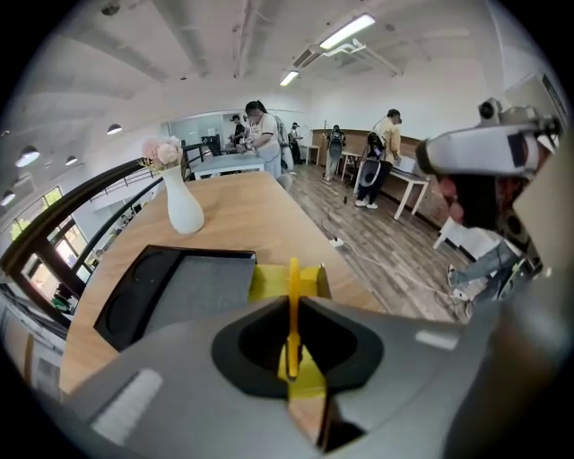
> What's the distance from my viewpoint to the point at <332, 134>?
287.1 centimetres
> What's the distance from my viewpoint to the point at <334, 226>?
182.2 centimetres
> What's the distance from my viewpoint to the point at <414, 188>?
215.3 centimetres
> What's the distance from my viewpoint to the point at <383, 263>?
130.2 centimetres
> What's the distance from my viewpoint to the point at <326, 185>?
319.7 centimetres
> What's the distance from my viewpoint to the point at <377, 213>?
217.9 centimetres
